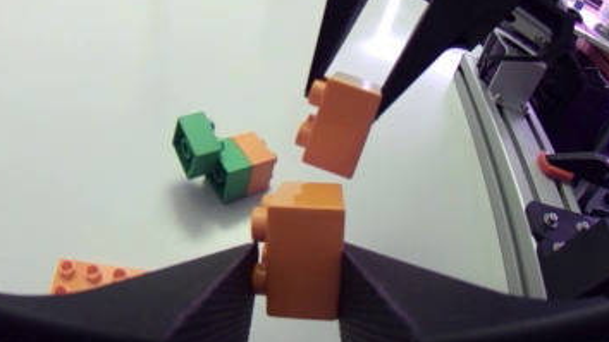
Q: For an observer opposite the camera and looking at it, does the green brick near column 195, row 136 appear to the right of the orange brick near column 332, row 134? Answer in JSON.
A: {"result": "yes"}
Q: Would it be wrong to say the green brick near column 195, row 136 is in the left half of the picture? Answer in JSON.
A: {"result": "no"}
